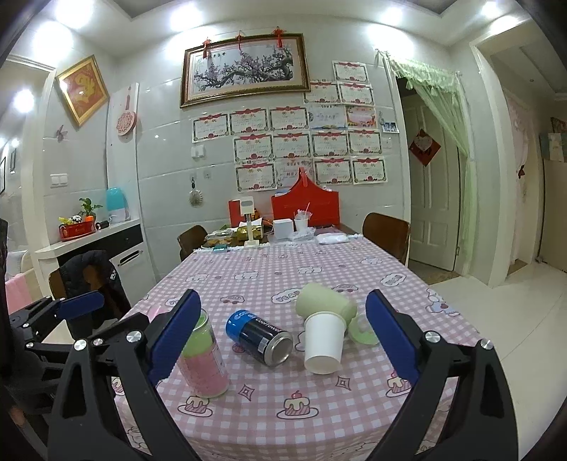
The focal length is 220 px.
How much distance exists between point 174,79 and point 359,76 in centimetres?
146.8

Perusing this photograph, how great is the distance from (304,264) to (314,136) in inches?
40.87

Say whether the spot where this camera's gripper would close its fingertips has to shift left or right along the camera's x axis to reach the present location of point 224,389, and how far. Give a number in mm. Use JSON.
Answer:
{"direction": "left", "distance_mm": 87}

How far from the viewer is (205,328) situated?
0.24 m

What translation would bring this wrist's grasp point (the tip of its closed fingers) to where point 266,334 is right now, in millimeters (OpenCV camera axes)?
(-25, 123, 185)

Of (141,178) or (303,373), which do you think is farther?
(141,178)

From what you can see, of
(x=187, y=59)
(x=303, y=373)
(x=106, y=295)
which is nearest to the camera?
(x=303, y=373)

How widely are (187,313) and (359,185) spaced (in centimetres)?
159.0

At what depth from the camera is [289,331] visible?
1.352 ft

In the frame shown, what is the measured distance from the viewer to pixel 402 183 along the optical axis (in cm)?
151.2

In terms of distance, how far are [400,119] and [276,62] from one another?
1.06 meters

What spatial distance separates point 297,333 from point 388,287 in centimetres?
29.1

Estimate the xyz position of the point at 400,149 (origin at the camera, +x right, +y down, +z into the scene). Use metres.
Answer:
(0.932, -0.648, 1.454)

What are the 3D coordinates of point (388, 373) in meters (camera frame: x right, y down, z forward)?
(0.167, 0.222, 0.260)

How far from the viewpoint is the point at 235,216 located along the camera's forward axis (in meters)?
1.38

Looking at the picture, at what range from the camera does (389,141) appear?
1441mm

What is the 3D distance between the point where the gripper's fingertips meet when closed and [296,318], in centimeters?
36.1

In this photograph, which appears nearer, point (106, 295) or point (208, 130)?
point (106, 295)

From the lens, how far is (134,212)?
1485mm

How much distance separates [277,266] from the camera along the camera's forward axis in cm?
77.0

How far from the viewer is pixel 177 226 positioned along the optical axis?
1.54 metres

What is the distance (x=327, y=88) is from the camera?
1352 millimetres

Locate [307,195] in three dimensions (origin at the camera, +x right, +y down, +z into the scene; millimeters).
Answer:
(154, -215, 1309)

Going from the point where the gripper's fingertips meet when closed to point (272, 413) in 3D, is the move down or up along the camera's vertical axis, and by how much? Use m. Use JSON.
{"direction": "down", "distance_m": 0.209}

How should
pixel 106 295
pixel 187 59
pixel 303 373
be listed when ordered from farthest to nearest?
pixel 187 59, pixel 106 295, pixel 303 373

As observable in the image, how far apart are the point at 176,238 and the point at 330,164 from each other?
4.192 ft
